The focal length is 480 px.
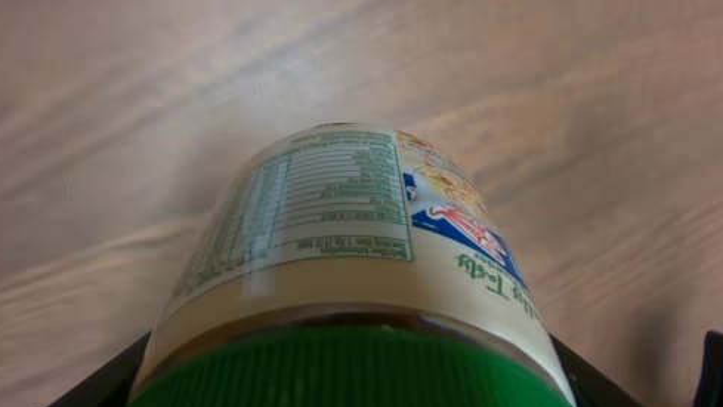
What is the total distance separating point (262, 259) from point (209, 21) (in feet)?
1.077

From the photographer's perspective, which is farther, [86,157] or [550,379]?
[86,157]

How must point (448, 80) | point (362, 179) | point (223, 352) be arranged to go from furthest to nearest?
point (448, 80) → point (362, 179) → point (223, 352)

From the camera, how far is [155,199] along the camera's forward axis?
0.353m

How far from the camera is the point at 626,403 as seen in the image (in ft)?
0.217

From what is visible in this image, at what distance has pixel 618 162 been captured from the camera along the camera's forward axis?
436 mm

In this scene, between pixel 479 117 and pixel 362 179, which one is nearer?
pixel 362 179

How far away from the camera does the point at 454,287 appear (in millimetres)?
65

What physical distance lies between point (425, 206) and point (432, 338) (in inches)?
1.09

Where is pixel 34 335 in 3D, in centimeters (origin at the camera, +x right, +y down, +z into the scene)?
(-23.8, 9.6, 34.4)

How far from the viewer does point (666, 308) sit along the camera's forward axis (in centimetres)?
46.5

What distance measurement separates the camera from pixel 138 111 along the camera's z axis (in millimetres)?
344

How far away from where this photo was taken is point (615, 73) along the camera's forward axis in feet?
1.397

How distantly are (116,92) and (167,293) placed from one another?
15.4 centimetres

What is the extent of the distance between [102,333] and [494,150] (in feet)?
1.119

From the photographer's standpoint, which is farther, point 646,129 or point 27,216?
point 646,129

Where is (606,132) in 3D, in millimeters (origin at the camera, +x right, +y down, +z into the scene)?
(218, -63, 430)

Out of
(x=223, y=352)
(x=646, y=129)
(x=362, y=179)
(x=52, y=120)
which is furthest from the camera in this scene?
(x=646, y=129)

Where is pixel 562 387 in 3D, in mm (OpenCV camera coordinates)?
(26, 24, 65)

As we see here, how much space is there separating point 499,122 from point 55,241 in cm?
35.7

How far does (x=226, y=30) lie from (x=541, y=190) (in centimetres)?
29.2

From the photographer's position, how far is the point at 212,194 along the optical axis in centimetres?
36.1

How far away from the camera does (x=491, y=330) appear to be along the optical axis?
0.062m
